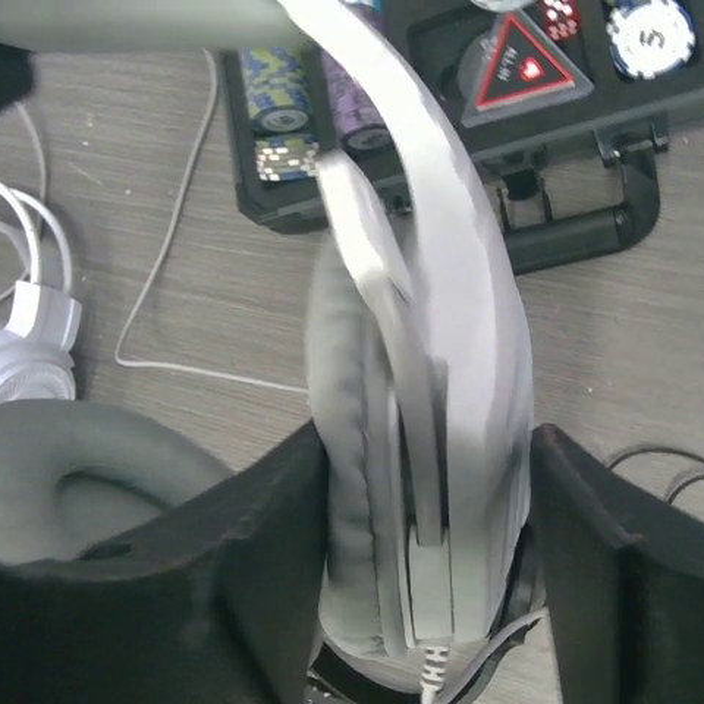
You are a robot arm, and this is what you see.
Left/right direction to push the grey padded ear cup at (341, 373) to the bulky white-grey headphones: left.
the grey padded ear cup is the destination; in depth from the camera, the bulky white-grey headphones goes closer
